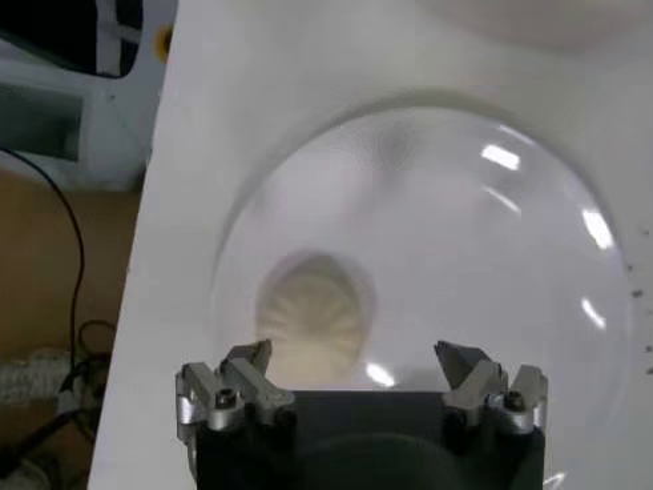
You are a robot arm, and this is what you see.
What depth would a depth sensor at the camera report for the spot at <399, 187>? A rough figure will do.
I'd estimate 33 centimeters.
Along the optical axis, what's the offset from the spot at <319, 329> to the spot at <649, 334>? A rough figure will do.
Close to 6 centimeters.
Going by depth from the camera, is the spot at <612, 290> the nearer one relative to the spot at <406, 409>?
No
